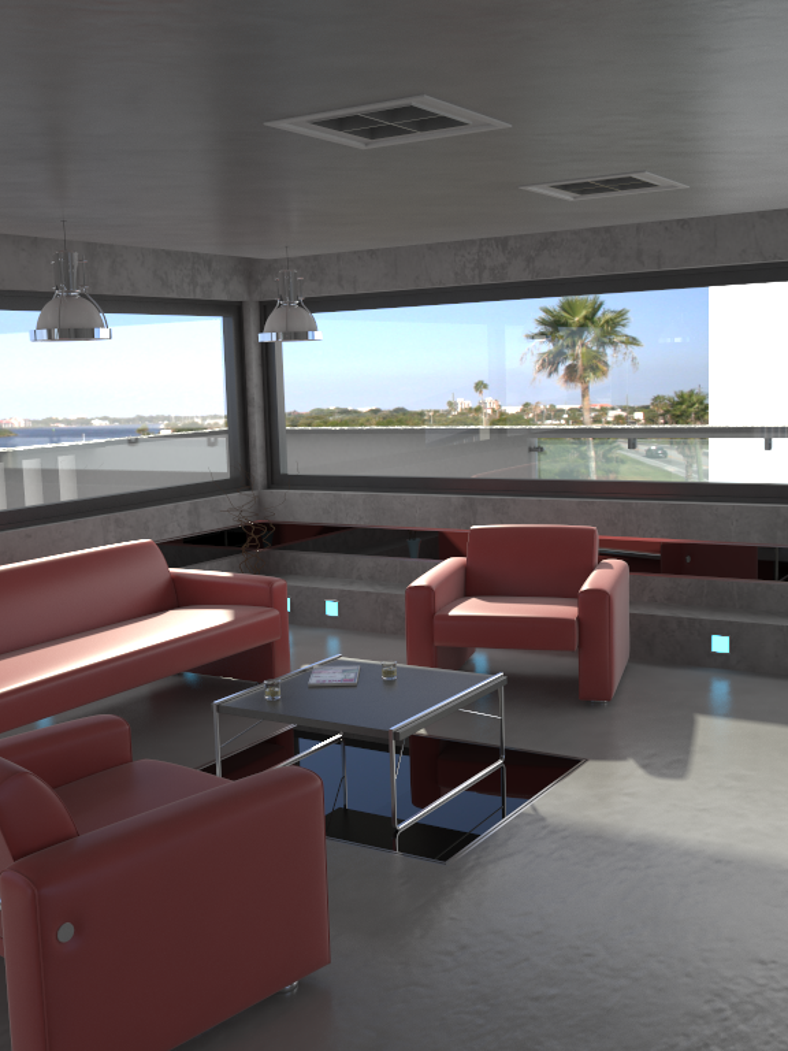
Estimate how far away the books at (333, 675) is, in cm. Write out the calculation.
Edge pixels: (310, 675), (358, 675)
Actual size ≈ 23.5 cm
Size in the image = 358 − 310 = 48 px
Focal length ≈ 1210 px
Depth = focal length × actual size / size in the image = 1210 × 23.5 / 48 = 592.4 cm
